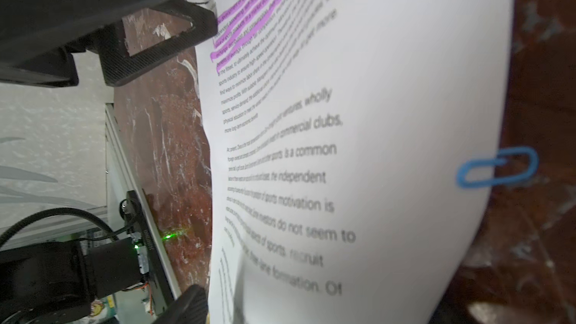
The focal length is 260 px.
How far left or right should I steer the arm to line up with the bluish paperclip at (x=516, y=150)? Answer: Maybe 5.8 centimeters right.
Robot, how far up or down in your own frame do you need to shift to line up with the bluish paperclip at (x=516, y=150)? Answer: It's 5.4 centimeters up.
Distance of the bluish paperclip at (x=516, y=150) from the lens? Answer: Around 7.4 centimeters.
